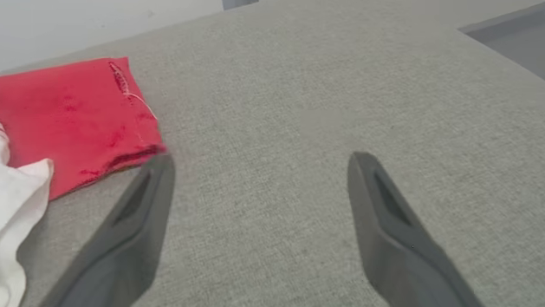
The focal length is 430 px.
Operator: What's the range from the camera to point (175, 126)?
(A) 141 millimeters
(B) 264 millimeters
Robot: B
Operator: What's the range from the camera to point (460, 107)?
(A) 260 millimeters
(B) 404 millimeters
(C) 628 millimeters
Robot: A
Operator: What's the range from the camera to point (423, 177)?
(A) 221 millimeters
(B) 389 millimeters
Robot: A
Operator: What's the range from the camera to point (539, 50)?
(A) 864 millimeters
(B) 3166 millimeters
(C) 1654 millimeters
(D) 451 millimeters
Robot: A
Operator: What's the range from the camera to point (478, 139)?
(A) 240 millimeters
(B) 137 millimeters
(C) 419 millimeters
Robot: A
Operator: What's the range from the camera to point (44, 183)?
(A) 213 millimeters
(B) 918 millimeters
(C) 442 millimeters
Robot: A
